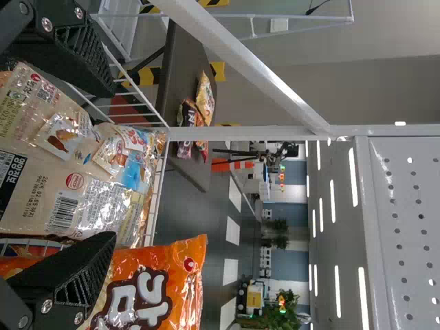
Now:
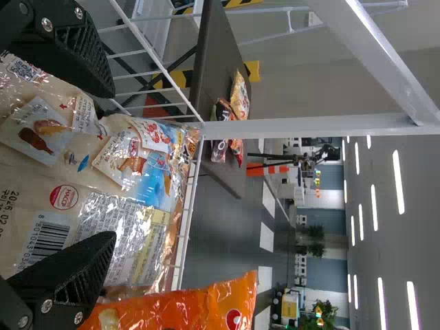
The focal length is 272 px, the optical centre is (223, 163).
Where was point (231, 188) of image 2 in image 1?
[197, 182]
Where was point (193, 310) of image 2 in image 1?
[161, 257]
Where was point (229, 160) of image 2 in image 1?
[194, 156]
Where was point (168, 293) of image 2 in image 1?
[143, 247]
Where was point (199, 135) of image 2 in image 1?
[166, 137]
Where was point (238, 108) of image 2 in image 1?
[203, 107]
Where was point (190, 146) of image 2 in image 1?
[159, 146]
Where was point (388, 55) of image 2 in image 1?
[284, 93]
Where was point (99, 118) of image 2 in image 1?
[93, 126]
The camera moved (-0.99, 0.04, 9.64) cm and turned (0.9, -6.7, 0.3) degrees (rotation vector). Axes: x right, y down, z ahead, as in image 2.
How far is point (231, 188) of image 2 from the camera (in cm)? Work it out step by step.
In image 1: (197, 182)
Lens distortion: small
Corrected for the turn = (197, 182) rotated by (-0.9, 6.7, -0.3) degrees = (229, 186)
Disparity in x = 229 − 231 = -2 px, too small to triangulate
Depth by eye ≈ 136.1 cm
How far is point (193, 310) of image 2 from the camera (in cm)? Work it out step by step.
In image 1: (161, 257)
Lens distortion: small
Corrected for the turn = (161, 257) rotated by (-0.9, 6.7, -0.3) degrees = (194, 260)
Disparity in y = 260 − 310 = -50 px
Pixels from centre = 260 − 163 = 97 px
Depth = (focal length × move down − pixels from centre × move ahead) ÷ disparity = (272 × 0.04 − 97 × 9.64) ÷ (-50) = (10.88 − 935.08) ÷ (-50) = -924.2 ÷ (-50) = 18.5 cm
